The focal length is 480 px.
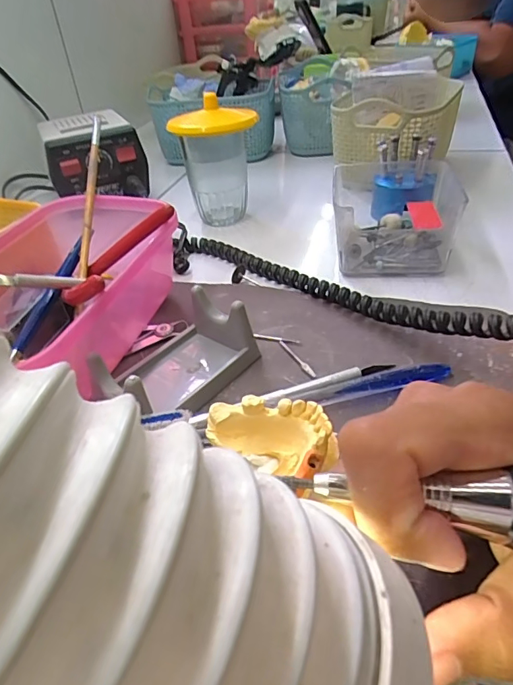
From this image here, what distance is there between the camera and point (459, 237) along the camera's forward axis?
41.5 centimetres

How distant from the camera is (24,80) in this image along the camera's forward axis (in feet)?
2.767

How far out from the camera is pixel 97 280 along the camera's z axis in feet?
0.870

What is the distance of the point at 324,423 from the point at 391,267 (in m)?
0.210

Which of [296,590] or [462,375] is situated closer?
[296,590]

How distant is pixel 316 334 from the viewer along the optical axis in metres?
0.330

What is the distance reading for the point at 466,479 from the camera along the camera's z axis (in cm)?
13.5

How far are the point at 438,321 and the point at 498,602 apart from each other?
0.182m

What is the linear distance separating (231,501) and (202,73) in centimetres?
96.7

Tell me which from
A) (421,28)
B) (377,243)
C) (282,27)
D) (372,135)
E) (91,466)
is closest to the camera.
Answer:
(91,466)

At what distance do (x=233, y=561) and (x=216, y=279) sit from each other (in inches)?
13.64

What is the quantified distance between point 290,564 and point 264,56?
2.222ft

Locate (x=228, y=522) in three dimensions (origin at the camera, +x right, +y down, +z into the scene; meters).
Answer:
(-0.004, 0.027, 0.071)

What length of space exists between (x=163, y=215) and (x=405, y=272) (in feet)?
0.630

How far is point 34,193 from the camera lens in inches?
23.66

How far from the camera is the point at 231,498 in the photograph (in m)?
0.075

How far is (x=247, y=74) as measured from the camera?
63.6cm

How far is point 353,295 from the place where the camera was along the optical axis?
338 mm

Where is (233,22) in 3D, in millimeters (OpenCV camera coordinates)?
(-45, -639, 962)

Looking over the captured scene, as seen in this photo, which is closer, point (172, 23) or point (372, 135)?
point (372, 135)

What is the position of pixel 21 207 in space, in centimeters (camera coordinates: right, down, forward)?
(-19.5, -11.2, 40.0)

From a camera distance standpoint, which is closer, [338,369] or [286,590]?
[286,590]

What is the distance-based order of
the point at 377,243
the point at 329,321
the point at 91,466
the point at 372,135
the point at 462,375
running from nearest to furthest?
the point at 91,466, the point at 462,375, the point at 329,321, the point at 377,243, the point at 372,135
